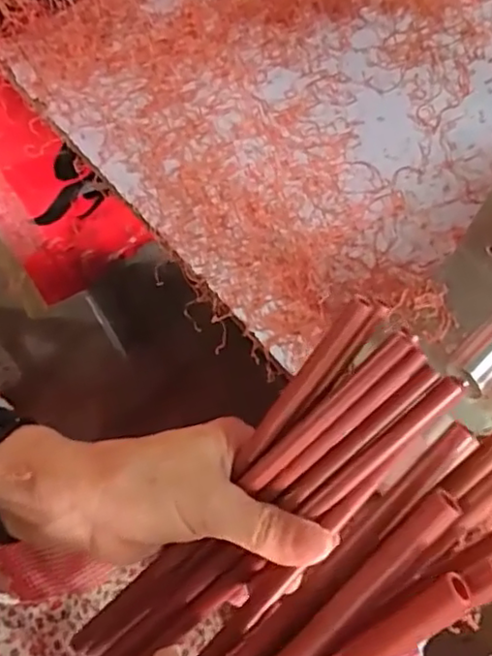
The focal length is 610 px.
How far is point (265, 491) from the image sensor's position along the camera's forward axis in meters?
0.288

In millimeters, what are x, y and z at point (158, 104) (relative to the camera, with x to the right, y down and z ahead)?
(-65, -171, 456)

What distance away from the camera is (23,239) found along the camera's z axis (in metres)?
0.695

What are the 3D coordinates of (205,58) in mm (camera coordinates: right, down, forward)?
(-30, -212, 467)

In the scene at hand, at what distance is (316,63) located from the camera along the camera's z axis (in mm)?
469

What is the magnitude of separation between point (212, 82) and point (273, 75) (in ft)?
0.158

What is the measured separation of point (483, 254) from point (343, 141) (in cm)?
13.6

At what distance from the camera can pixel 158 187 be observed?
428mm

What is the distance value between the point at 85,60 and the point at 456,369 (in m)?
0.362

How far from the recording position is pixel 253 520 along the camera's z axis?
0.896ft

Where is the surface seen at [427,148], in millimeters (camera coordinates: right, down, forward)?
(133, -133, 439)

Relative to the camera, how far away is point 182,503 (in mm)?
267

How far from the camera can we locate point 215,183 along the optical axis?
43.0cm

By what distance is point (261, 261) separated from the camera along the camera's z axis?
40.9 cm

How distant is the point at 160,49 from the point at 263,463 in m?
0.343

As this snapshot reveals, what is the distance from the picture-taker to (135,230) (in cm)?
84.7
